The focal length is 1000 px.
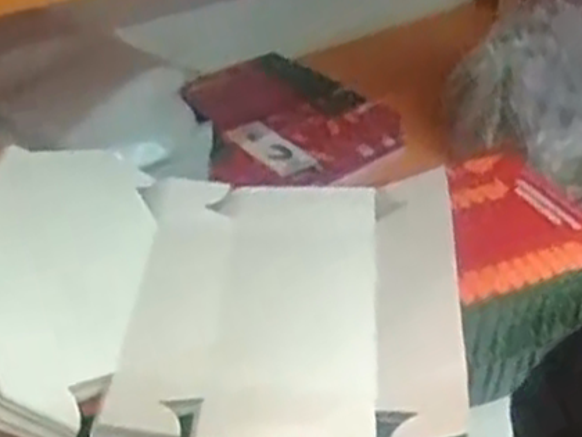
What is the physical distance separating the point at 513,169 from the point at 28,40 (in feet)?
1.907

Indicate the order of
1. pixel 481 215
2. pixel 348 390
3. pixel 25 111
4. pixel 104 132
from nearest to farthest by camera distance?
pixel 348 390 → pixel 481 215 → pixel 104 132 → pixel 25 111

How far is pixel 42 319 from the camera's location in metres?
0.709

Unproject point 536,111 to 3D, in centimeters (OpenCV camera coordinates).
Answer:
(33.1, -14.1, 138.2)

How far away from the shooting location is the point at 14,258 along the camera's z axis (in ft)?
2.269

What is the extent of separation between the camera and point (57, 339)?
727 mm

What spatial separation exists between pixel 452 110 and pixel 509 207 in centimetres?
66.5

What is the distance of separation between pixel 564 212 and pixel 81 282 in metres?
0.394

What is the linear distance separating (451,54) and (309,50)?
0.387 m

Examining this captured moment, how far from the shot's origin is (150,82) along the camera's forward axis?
117.7 centimetres

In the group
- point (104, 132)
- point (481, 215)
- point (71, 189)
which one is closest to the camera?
point (71, 189)

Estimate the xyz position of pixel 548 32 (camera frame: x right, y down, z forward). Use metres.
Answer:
(0.354, -0.253, 1.427)

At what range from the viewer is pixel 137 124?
3.938 feet

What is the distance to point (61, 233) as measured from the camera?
2.427 feet

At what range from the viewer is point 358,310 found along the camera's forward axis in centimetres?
72.3

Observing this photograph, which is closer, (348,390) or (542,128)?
(348,390)

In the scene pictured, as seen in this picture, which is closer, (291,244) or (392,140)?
(291,244)

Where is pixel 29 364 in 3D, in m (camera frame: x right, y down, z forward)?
(-0.180, 0.100, 0.681)

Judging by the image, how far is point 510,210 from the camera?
2.789 ft

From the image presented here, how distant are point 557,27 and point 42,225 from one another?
3.085ft

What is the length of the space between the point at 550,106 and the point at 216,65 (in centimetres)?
52.4

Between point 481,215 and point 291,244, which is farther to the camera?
point 481,215

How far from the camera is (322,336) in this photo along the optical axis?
2.305ft
